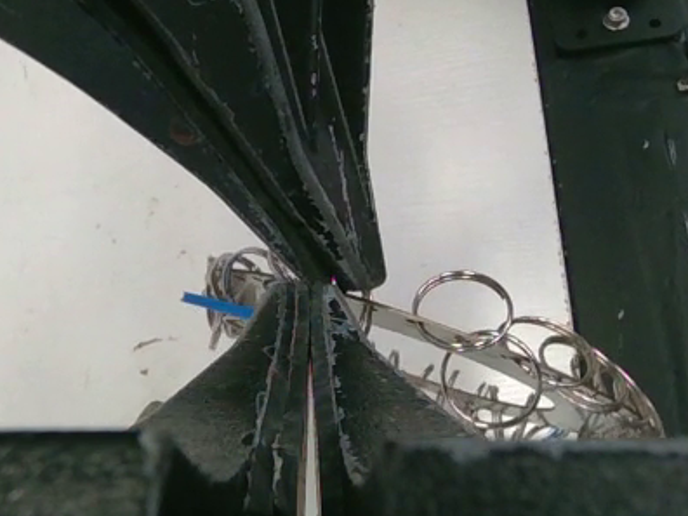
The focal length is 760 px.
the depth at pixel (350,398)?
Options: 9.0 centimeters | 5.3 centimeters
9.0 centimeters
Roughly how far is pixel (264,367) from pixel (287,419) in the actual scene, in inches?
0.6 inches.
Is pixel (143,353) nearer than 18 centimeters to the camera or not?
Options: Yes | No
No
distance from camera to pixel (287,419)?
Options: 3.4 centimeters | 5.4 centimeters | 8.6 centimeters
8.6 centimeters
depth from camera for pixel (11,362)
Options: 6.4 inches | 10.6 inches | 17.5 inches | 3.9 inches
17.5 inches
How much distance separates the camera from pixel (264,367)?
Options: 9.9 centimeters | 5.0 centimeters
9.9 centimeters
